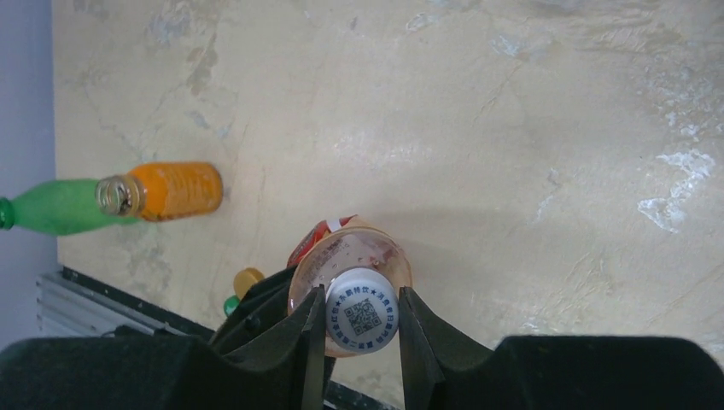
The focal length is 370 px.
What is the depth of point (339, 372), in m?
0.40
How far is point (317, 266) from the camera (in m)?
0.18
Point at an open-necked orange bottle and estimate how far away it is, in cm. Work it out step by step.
Position in the image: (166, 191)
Edge pixels: (159, 162), (159, 220)
Apparent size = 220 − 162 = 58 px
Actual size ≈ 5.8 cm
Depth = focal length × actual size / apparent size = 370 × 5.8 / 58 = 37.0 cm
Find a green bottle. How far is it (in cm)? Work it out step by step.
Position in the image: (56, 209)
Edge pixels: (66, 180), (69, 234)
Apparent size = √((69 − 66)² + (234 − 180)²) = 54 px
Actual size ≈ 5.9 cm
Depth = focal length × actual size / apparent size = 370 × 5.9 / 54 = 40.4 cm
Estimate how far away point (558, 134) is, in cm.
29.3
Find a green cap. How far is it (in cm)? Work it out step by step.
Position in the image: (6, 205)
Edge pixels: (7, 199), (7, 229)
Apparent size = 229 − 199 = 30 px
Actual size ≈ 2.9 cm
Depth = focal length × actual size / apparent size = 370 × 2.9 / 30 = 35.8 cm
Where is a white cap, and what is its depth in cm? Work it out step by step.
Position in the image: (363, 311)
Edge pixels: (362, 267), (362, 353)
Apparent size = 353 − 267 = 86 px
Actual size ≈ 3.1 cm
Depth = focal length × actual size / apparent size = 370 × 3.1 / 86 = 13.3 cm
